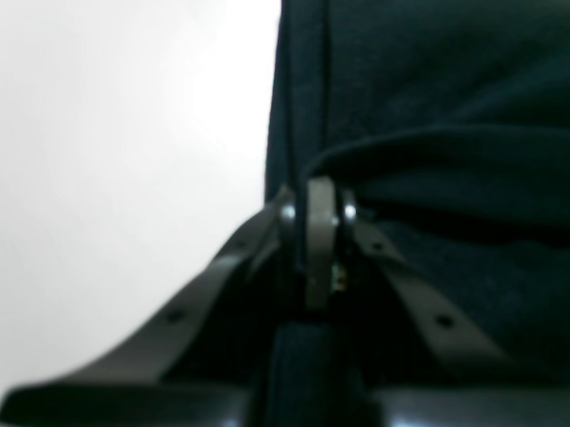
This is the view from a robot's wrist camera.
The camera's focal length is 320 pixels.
In this image, the depth of the spot at pixel [28, 255] is roughly fourteen centimetres.
A straight line from the spot at pixel [28, 255] to the spot at pixel [435, 153] would be seventeen centimetres long.
In this image, the depth of the spot at pixel [141, 229] is roughly fourteen centimetres.
The image puts the spot at pixel [211, 60] at a depth of fifteen centimetres.
By my estimate, the spot at pixel [500, 166] is twelve centimetres from the camera.
